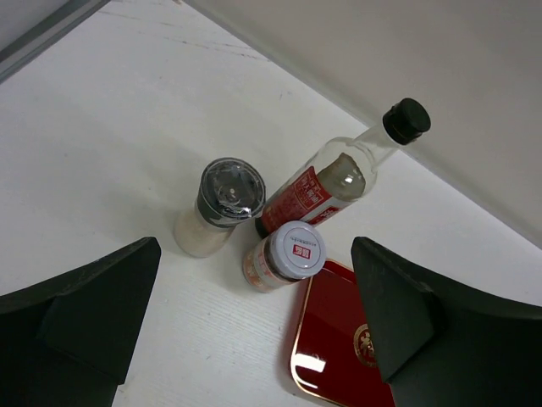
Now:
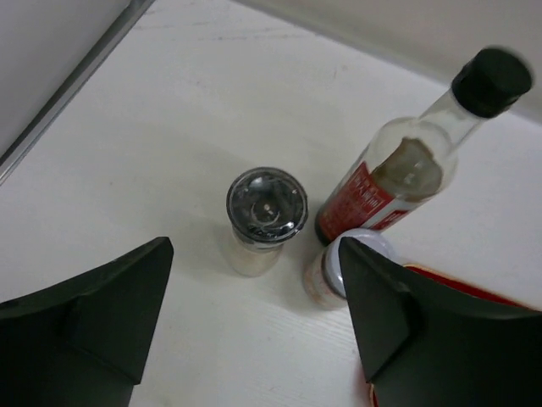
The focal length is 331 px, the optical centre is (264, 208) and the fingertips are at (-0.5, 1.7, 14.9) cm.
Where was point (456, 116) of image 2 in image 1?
[382, 141]
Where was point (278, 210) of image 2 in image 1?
[241, 195]
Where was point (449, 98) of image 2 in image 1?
[378, 128]
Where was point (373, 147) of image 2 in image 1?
[320, 155]
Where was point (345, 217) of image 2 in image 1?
[288, 211]
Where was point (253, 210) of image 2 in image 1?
[220, 192]
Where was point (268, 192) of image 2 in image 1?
[235, 179]
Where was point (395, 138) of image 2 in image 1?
[335, 151]
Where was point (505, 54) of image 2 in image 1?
[417, 103]
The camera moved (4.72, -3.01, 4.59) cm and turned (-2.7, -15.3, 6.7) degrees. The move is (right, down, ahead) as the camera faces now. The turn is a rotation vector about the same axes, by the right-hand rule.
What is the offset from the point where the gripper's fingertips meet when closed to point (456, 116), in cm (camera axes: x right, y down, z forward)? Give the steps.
Same point in image 1: (382, 141)
Lens distortion: small
Corrected for the turn = (382, 141) rotated by (2.7, 15.3, -6.7) degrees = (486, 92)
Parallax in x = 486 - 456 = 30 px
Pixels from centre = 486 - 264 = 222 px
Depth = (focal length * move right - pixels from centre * move ahead) / parallax = (331 * 4.72 - 222 * 4.59) / 30 = (1562.32 - 1018.98) / 30 = 543.34 / 30 = 18.1 cm
Right of the camera ≈ 10.7 cm
Down from the camera ≈ -5.0 cm
From the fingertips = (right, down, depth) - fingertips = (10.7, -5.0, 18.1) - (-0.5, 1.7, 14.9) = (11.2, -6.7, 3.2) cm
Between the fingers? no
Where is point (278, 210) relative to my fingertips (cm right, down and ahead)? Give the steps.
Same point in image 1: (241, 195)
Lens distortion: small
Corrected for the turn = (241, 195) rotated by (2.7, 15.3, -6.7) degrees = (328, 177)
Parallax in x = 328 - 278 = 50 px
Pixels from centre = 328 - 264 = 64 px
Depth = (focal length * move right - pixels from centre * move ahead) / parallax = (331 * 4.72 - 64 * 4.59) / 50 = (1562.32 - 293.76) / 50 = 1268.56 / 50 = 25.4 cm
Right of the camera = (x - centre x) * depth / focal length = (278 - 264) * 25.4 / 331 = 1.1 cm
Down from the camera = (y - centre y) * depth / focal length = (210 - 208) * 25.4 / 331 = 0.2 cm
From the fingertips = (right, down, depth) - fingertips = (1.1, 0.2, 25.4) - (-0.5, 1.7, 14.9) = (1.6, -1.5, 10.5) cm
Between the fingers? no
